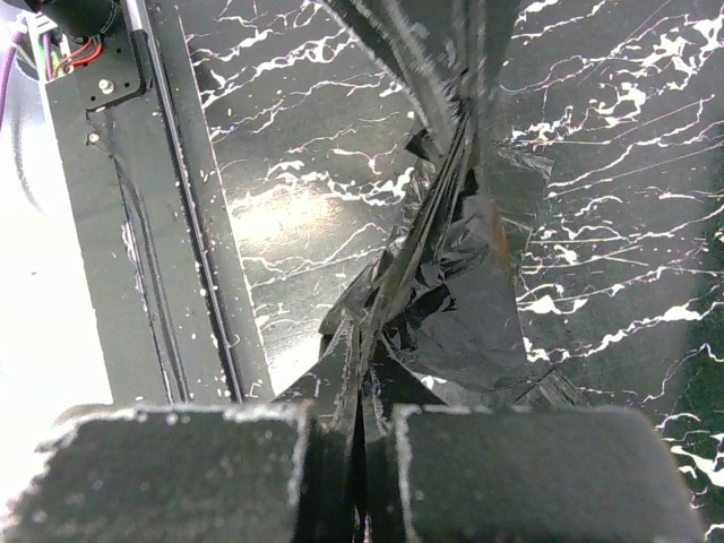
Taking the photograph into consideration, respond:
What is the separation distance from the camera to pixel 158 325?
1.417 ft

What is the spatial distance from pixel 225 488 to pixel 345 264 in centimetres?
38.2

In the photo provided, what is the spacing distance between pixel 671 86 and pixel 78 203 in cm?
57.6

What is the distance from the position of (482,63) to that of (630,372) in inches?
13.64

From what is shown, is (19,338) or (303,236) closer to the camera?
(303,236)

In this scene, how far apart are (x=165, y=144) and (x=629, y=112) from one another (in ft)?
1.445

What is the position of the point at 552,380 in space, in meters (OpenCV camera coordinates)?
(0.159, 0.089, 0.376)

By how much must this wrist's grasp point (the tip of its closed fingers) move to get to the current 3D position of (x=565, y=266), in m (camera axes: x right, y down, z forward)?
(0.174, -0.028, 0.234)

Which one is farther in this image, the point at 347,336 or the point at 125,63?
the point at 125,63

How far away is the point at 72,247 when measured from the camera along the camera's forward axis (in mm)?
454

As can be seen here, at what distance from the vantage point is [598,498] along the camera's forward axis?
1.22 inches

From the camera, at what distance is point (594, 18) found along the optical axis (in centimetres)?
39.6

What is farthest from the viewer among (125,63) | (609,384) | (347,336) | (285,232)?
(125,63)

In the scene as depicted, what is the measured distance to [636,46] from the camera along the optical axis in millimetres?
389

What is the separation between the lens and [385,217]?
41.0cm

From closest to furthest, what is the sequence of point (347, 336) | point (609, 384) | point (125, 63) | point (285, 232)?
1. point (347, 336)
2. point (609, 384)
3. point (285, 232)
4. point (125, 63)

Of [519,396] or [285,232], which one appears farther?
[285,232]

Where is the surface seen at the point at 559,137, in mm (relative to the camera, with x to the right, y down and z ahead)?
(172, -124, 392)

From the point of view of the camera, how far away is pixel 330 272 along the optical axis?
0.414 metres

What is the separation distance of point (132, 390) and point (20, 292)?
0.549 ft

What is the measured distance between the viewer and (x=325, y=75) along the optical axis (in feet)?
1.411

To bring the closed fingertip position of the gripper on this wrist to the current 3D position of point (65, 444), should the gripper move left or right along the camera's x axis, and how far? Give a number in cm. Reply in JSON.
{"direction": "left", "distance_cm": 2.1}

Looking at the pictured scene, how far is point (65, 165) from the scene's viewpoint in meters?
0.461

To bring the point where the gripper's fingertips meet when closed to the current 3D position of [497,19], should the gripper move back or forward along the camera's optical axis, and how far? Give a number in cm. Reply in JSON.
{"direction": "back", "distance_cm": 4.5}

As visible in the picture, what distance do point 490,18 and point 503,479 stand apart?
10.5cm

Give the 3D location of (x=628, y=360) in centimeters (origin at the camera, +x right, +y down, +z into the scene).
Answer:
(22.0, 7.1, 36.9)

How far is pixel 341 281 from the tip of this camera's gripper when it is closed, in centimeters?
26.4
